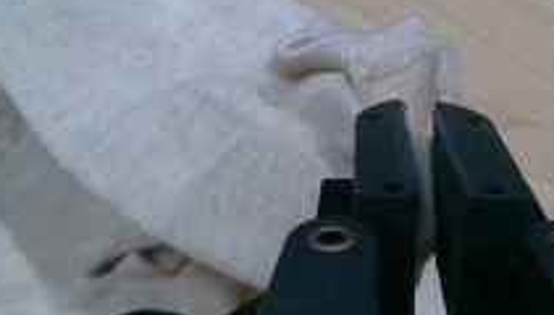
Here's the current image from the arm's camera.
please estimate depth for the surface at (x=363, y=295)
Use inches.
2.5in.
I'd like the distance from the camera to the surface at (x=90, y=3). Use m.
0.169m.
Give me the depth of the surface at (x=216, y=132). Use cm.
12.9cm.
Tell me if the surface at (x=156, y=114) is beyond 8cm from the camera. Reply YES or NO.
YES.
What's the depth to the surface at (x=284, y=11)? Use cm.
16.5cm.
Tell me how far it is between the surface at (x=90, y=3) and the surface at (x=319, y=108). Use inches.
3.3in.
